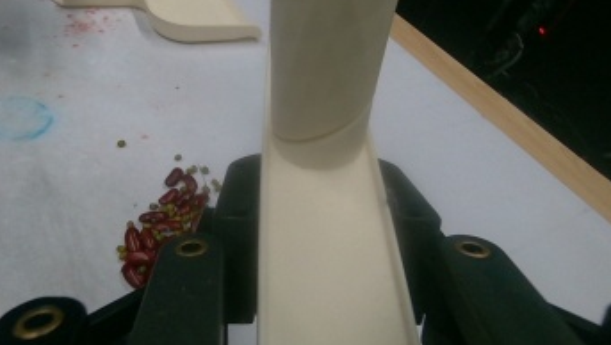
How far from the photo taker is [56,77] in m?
0.280

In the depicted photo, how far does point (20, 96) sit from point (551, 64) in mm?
1909

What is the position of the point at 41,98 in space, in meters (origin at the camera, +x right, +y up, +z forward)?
(-0.187, 0.053, 0.261)

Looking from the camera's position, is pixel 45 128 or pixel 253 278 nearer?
pixel 253 278

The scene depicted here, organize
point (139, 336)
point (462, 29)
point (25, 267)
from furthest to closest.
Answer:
point (462, 29)
point (25, 267)
point (139, 336)

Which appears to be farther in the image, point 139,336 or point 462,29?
point 462,29

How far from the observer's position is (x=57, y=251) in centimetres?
19.2

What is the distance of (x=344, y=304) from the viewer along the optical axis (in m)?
0.072

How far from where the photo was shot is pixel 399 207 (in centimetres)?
8.6

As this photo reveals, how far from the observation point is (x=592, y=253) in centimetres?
29.8

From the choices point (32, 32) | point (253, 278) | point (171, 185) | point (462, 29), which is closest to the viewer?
point (253, 278)

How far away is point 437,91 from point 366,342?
1.239 ft

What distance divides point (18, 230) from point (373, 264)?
203 mm

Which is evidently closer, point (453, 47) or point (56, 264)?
point (56, 264)

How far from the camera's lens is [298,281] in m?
0.075

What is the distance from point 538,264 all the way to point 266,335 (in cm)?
27.0

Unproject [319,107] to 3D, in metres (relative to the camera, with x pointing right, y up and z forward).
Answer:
(0.003, 0.014, 0.085)

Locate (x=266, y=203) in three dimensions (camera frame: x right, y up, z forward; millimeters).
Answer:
(-9, -7, 86)

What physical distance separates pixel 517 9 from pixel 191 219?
174.7cm

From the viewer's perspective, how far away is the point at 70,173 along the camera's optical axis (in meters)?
0.226

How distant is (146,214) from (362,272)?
0.575 ft

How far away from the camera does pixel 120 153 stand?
246mm

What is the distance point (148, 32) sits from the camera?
0.349 metres
